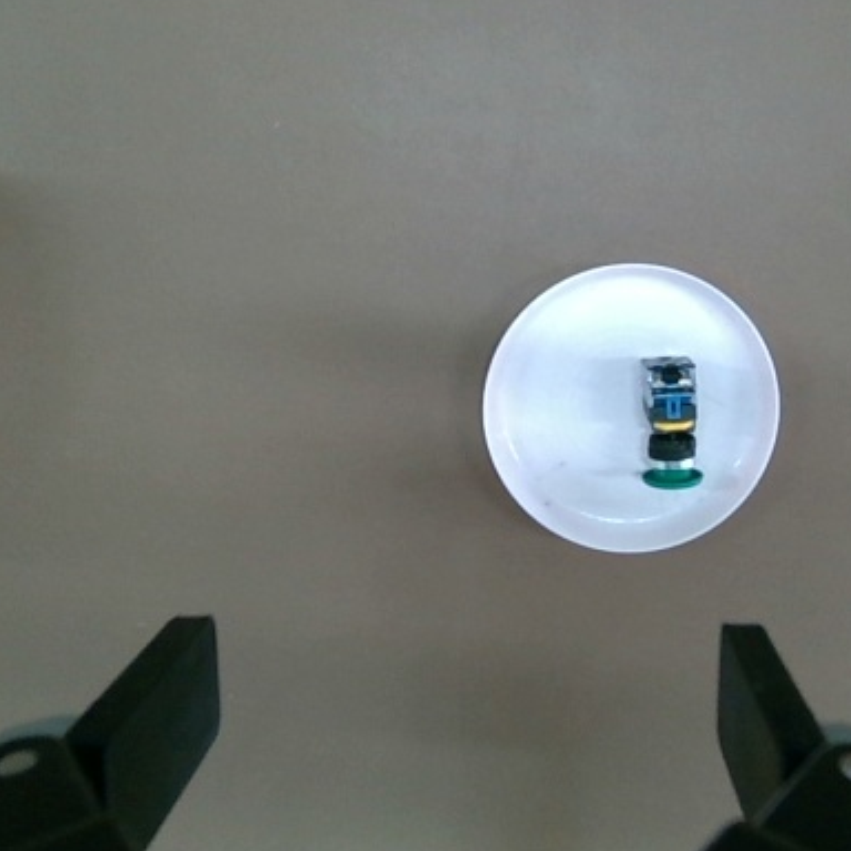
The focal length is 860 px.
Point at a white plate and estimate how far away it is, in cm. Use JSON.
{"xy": [564, 417], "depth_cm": 55.1}
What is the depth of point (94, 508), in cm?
56.7
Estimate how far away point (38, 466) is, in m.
0.56
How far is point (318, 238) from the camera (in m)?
0.54
